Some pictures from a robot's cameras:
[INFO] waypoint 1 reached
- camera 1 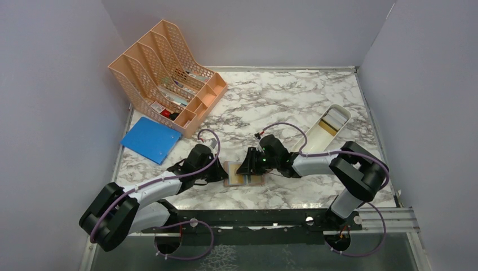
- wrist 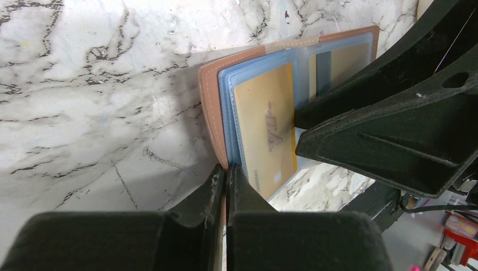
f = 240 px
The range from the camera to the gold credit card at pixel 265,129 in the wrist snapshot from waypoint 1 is six inches.
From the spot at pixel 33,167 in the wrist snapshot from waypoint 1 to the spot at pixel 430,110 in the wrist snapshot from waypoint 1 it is seven inches.
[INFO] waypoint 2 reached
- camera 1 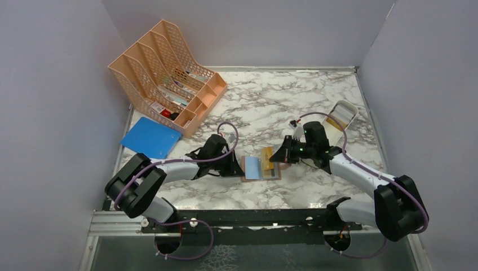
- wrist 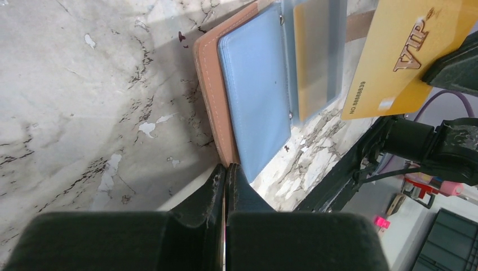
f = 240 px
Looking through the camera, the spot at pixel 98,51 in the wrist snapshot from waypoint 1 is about four inches away.
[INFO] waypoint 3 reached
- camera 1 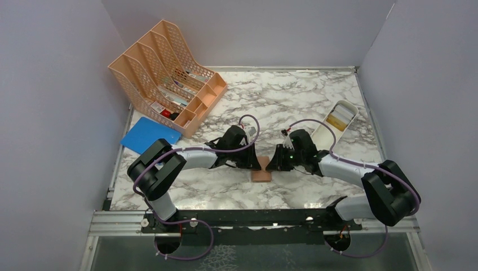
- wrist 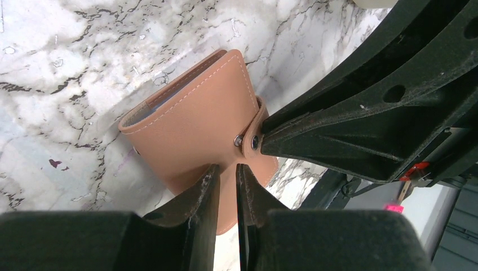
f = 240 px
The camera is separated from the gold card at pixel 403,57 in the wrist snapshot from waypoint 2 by five inches.
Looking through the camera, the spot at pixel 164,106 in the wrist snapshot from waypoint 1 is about five inches away.
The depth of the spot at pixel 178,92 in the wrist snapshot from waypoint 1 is five inches.
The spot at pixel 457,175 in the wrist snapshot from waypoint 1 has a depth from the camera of five inches.
